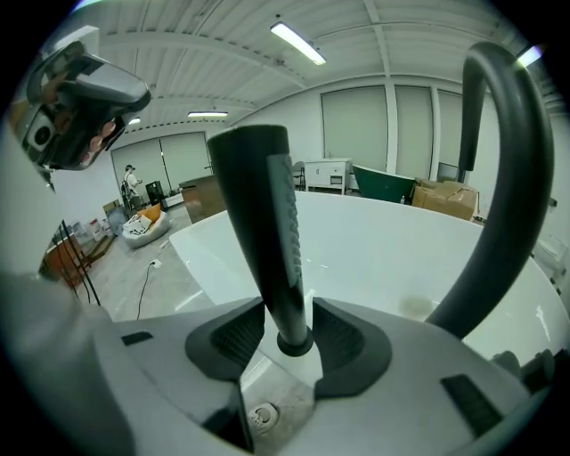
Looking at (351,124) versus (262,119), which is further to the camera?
(262,119)

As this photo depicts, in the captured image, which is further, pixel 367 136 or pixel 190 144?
pixel 190 144

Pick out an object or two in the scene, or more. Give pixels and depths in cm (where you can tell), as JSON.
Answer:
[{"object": "ribbed black handle", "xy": [266, 223], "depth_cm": 5.9}, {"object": "spout", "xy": [504, 177]}]

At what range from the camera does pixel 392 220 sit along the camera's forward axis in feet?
1.797

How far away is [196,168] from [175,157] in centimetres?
90.3

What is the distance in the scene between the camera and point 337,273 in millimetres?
767

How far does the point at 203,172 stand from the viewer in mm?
4683

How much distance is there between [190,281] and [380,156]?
4.062 meters

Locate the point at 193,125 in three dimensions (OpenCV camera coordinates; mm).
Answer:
(-3449, -3908, 3639)

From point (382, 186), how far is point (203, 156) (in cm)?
598.7

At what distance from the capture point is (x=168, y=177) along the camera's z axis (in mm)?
3798

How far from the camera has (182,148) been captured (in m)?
3.798

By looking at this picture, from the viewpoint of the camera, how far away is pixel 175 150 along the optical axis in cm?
366.1

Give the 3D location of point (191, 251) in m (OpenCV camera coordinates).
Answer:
(-0.293, 0.065, 0.360)

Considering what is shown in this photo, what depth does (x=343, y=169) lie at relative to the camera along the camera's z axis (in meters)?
2.689

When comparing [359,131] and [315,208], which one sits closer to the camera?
[315,208]

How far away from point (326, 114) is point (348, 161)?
148.6cm

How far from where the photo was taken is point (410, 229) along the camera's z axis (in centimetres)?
49.8
